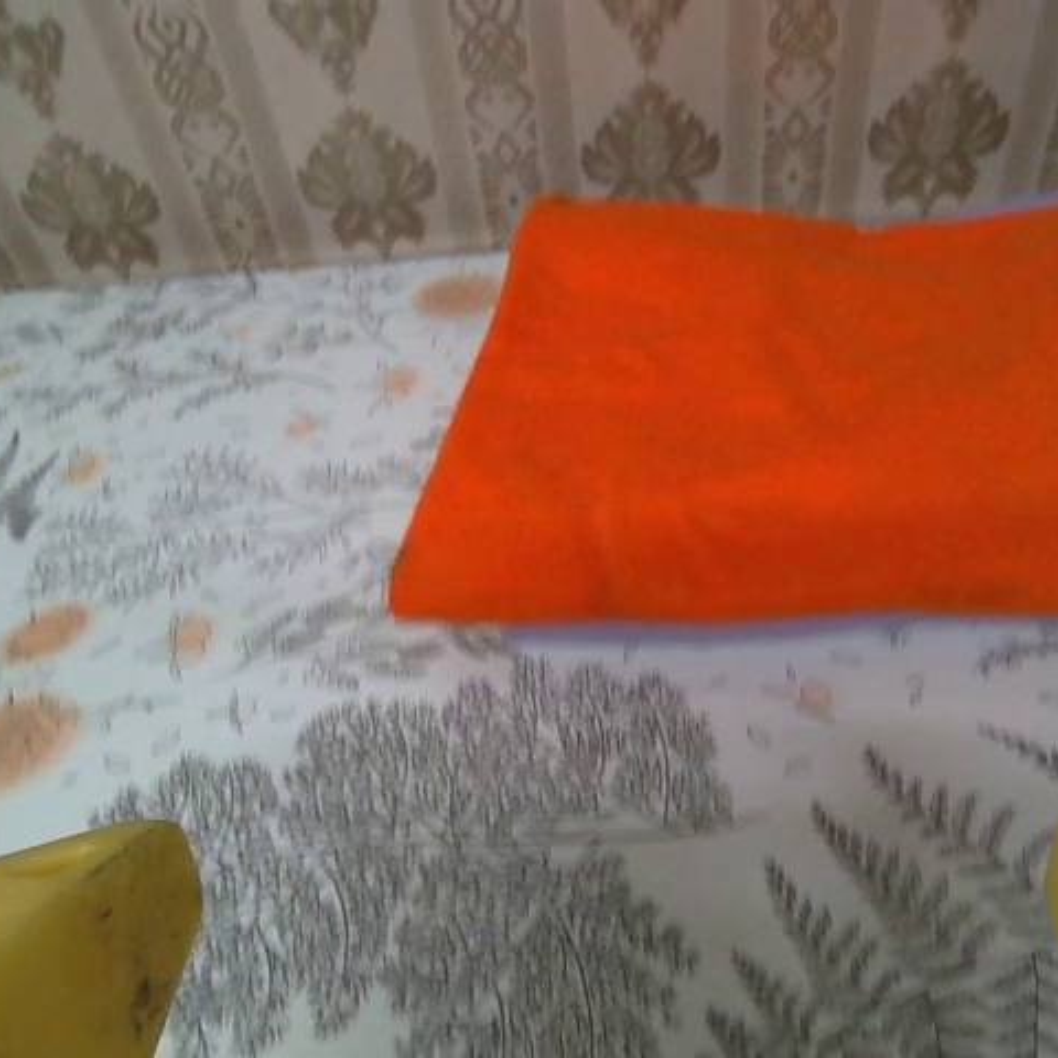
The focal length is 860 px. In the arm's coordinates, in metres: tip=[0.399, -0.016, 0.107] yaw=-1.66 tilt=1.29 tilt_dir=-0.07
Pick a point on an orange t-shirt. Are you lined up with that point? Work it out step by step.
Orange t-shirt: at (871, 395)
Where the gripper would land if lowered straight down: below the picture
Error right in the picture: about 0.068 m
Error up in the picture: about 0.155 m
Picture right, in the arm's axes = (cos(yaw), sin(yaw)) = (cos(-1.66), sin(-1.66)) = (-0.089, -0.996)
Picture up, in the arm's axes = (-sin(yaw), cos(yaw)) = (0.996, -0.089)
Move = error right * picture right + error up * picture up = 0.068 * (-0.089, -0.996) + 0.155 * (0.996, -0.089) = (0.148, -0.082) m
New position = tip + move = (0.399, -0.016) + (0.148, -0.082) = (0.547, -0.098) m
Distance to move = sqrt(0.148^2 + (-0.082)^2) = 0.169 m
Lined up (within 0.02 m)? 0.169 >= 0.02, so no
